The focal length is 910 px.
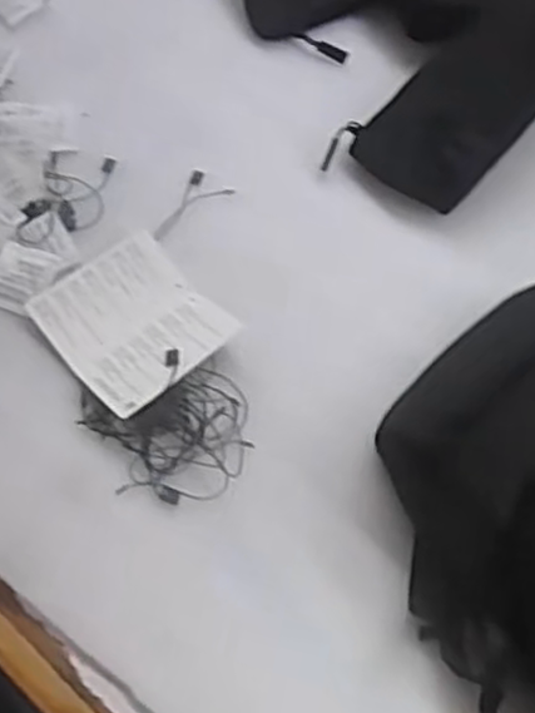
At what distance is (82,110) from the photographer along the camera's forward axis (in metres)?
0.602

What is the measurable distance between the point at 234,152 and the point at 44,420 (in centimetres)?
22.1

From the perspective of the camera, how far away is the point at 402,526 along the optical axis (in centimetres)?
50.8

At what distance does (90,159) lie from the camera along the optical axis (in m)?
0.585

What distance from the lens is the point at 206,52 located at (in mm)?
644

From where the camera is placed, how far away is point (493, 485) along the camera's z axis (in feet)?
1.497

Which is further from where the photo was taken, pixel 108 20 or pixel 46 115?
pixel 108 20

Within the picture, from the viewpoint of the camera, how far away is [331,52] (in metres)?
0.643

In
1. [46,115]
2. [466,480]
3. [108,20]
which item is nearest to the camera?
[466,480]

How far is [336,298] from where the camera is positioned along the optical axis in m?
0.554

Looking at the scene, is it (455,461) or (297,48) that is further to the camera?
(297,48)

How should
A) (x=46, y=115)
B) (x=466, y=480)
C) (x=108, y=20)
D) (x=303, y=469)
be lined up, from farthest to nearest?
(x=108, y=20)
(x=46, y=115)
(x=303, y=469)
(x=466, y=480)

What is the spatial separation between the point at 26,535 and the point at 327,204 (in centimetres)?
27.5

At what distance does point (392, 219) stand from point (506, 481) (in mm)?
205

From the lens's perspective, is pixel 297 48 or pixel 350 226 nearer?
pixel 350 226

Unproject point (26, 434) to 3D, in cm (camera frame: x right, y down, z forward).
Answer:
(-13.4, 4.3, 50.7)

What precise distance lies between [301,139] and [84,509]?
0.283 m

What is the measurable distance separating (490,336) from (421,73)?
206 mm

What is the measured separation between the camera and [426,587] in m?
0.479

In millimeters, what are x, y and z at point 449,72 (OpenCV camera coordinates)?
(125, -195, 610)

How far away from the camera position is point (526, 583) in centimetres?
45.2

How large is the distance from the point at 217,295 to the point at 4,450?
15.2 centimetres

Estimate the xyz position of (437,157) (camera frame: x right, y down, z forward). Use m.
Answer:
(0.113, -0.132, 0.596)
